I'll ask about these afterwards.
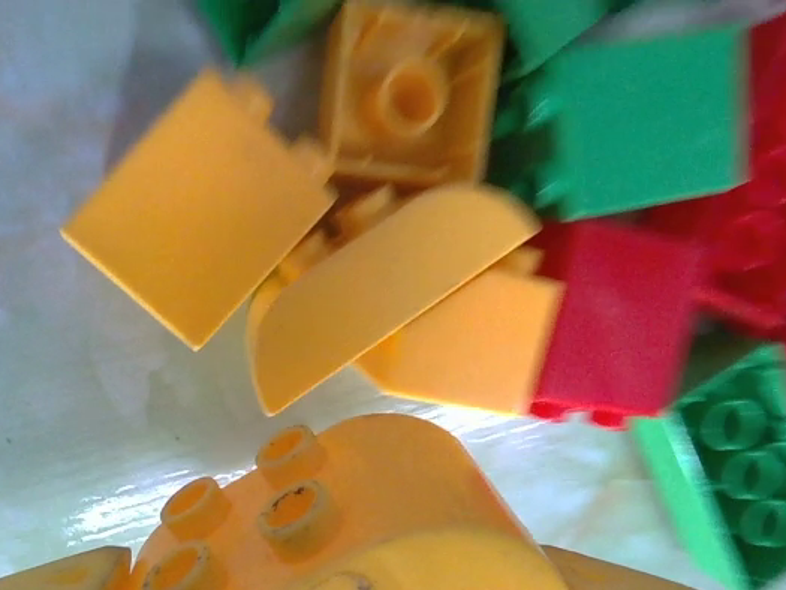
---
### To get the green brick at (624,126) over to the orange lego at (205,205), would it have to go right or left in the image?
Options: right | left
left

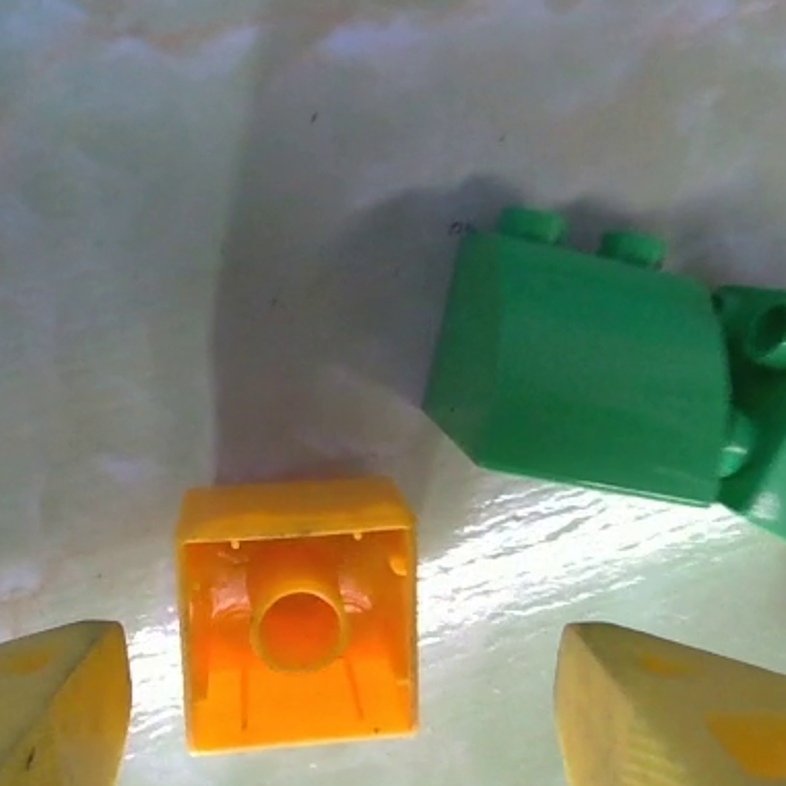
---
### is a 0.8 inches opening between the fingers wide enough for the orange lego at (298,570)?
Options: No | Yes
No

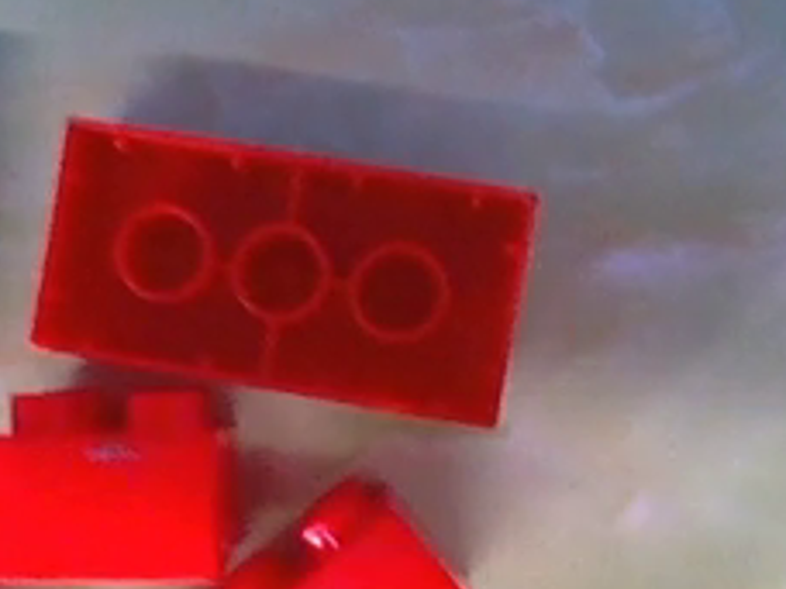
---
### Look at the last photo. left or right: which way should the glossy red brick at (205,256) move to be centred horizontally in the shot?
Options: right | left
right

